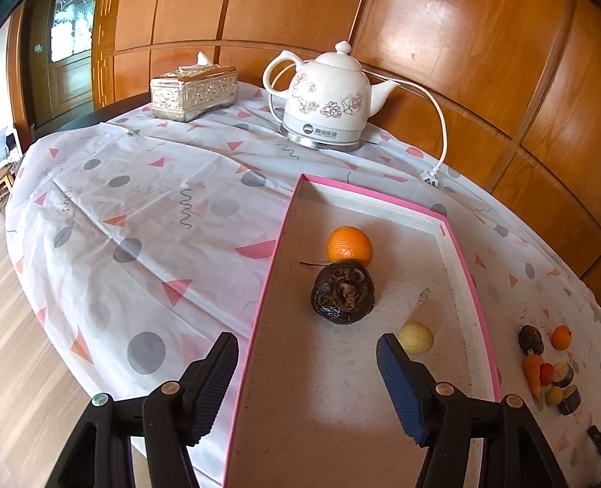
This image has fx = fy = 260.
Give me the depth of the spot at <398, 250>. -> Roughly 25.7 cm
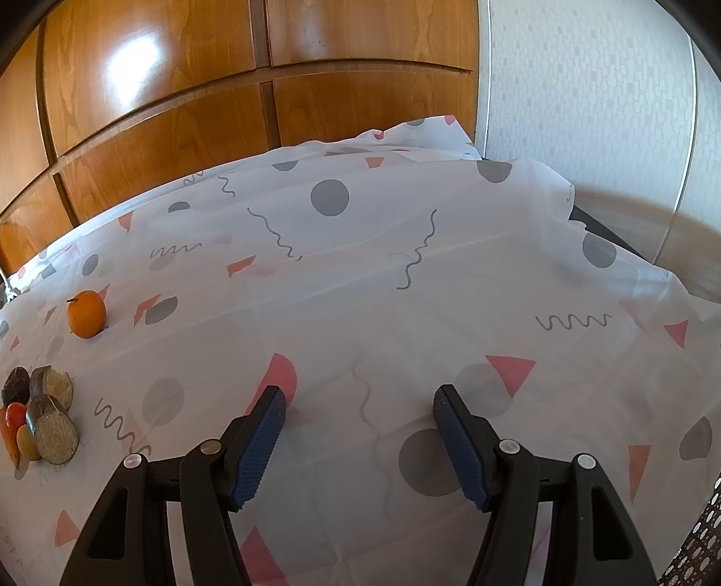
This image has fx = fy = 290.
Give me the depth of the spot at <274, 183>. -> Roughly 27.7 cm
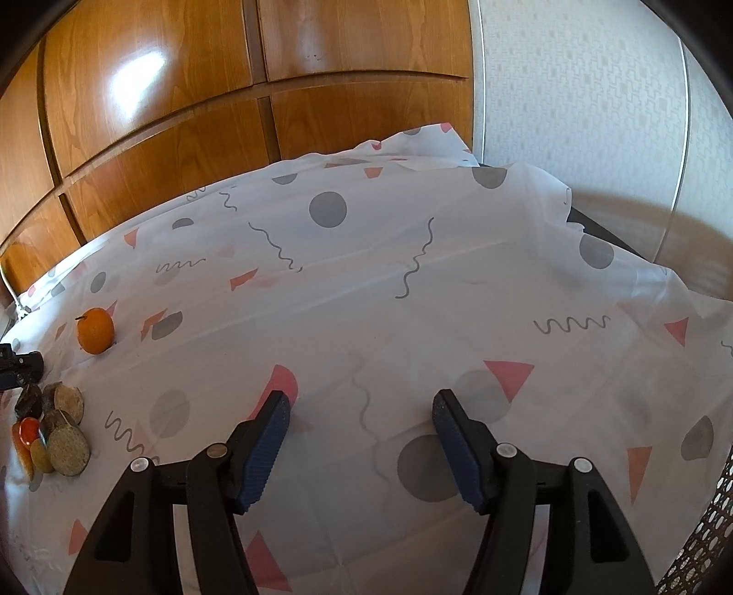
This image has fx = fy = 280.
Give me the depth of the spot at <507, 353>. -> Roughly 13.3 cm
